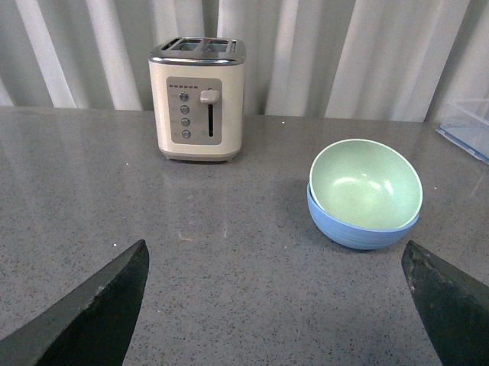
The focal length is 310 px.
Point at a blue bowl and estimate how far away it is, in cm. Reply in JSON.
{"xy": [354, 236], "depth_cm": 33.7}
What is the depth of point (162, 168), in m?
0.531
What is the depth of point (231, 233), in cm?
39.1
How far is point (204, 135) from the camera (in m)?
0.499
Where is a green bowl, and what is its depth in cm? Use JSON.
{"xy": [365, 184], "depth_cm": 42.9}
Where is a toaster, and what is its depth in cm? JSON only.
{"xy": [195, 72], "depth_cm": 44.8}
